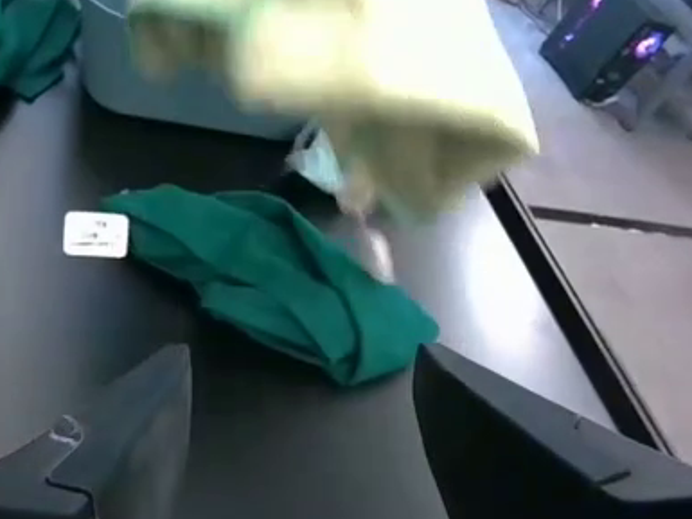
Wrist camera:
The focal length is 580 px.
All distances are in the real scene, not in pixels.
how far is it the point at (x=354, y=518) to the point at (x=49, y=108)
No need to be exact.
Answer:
roughly 18 inches
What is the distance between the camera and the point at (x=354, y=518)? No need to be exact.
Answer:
roughly 17 inches
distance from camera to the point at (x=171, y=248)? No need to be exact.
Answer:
roughly 18 inches
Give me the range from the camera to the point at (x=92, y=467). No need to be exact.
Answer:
roughly 2 inches
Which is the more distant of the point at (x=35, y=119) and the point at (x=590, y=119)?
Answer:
the point at (x=590, y=119)
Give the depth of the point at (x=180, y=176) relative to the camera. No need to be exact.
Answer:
roughly 22 inches
